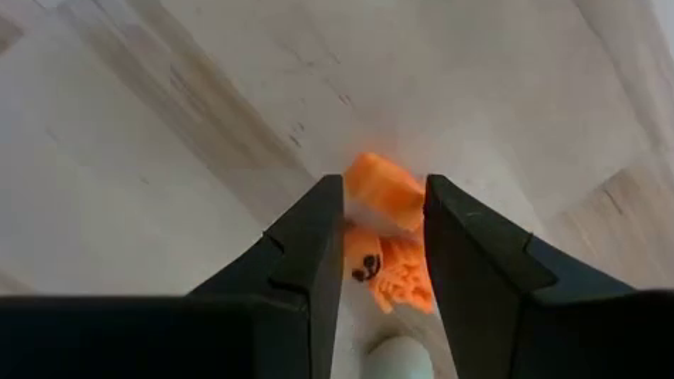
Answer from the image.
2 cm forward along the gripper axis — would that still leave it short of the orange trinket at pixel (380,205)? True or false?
False
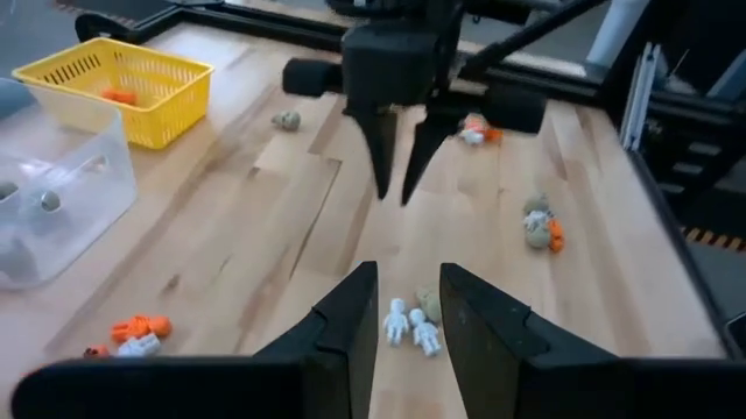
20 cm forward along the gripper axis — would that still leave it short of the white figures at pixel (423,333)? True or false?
False
